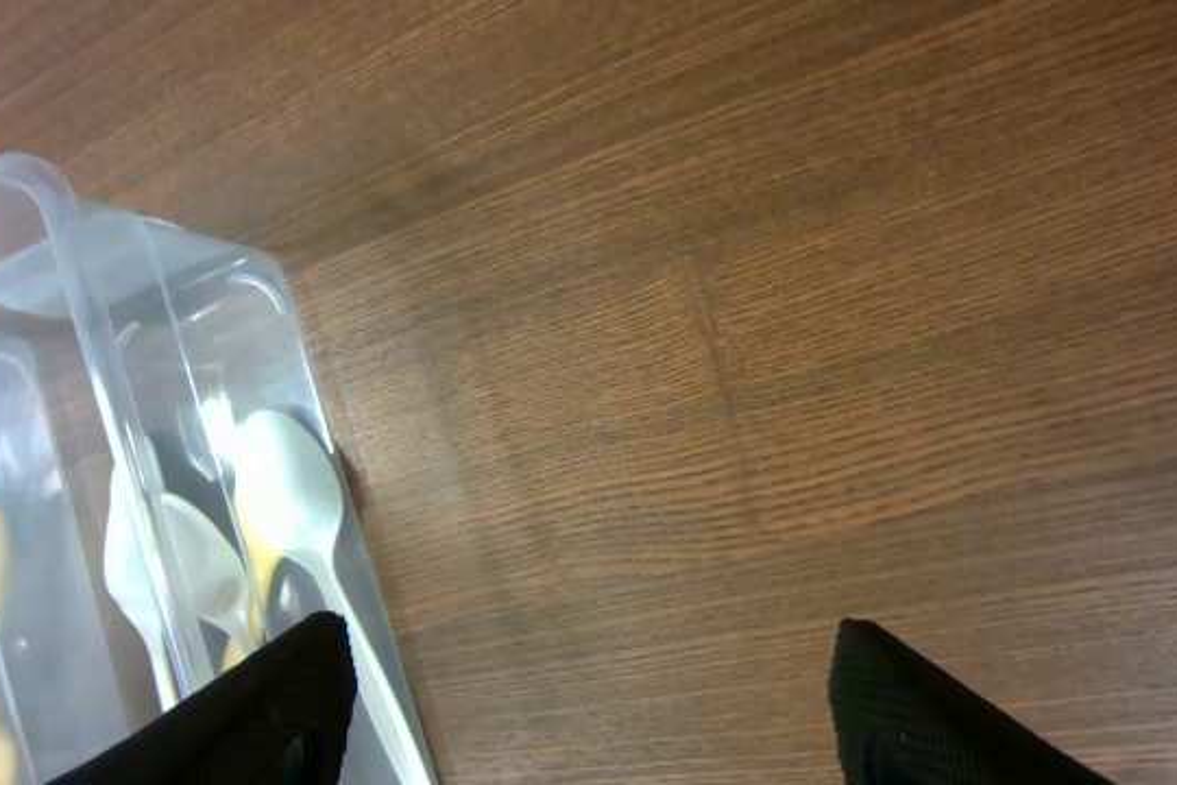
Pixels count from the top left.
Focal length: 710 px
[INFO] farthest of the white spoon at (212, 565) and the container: container
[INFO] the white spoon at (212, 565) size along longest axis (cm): 6
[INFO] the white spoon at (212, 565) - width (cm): 2
